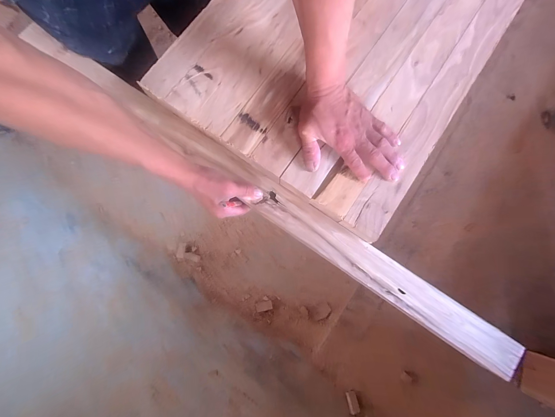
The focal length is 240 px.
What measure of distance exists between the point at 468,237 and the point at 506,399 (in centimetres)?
62.5

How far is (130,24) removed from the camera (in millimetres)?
476

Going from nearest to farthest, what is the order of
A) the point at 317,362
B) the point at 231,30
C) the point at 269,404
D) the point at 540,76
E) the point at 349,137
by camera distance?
the point at 349,137 < the point at 231,30 < the point at 269,404 < the point at 317,362 < the point at 540,76

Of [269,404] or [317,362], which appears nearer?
[269,404]

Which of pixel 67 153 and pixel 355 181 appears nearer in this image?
pixel 355 181

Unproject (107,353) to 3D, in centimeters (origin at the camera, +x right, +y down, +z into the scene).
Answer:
(-58.5, 49.8, 82.0)

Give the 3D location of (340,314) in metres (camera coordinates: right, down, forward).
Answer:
(0.250, 0.424, 0.951)

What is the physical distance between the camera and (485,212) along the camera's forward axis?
3.482 feet

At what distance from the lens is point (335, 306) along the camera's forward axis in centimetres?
95.8

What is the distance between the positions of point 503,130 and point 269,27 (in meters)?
1.349

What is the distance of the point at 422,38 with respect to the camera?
0.432 m

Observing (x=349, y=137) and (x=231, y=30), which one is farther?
(x=231, y=30)

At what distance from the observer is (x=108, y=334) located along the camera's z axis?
33.23 inches

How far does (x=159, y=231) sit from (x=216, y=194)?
77.8 cm

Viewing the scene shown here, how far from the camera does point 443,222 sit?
108.8cm

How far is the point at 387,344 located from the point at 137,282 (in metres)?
0.985

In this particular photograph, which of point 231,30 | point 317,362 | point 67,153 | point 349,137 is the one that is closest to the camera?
point 349,137

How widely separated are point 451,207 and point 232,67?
1.129 metres

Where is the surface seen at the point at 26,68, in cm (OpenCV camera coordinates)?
(-25.3, -14.0, 23.9)

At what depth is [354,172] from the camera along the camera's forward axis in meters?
0.374

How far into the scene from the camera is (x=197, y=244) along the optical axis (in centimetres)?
100.3

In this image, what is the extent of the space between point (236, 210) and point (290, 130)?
0.168 m

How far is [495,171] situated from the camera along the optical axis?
1.105 meters
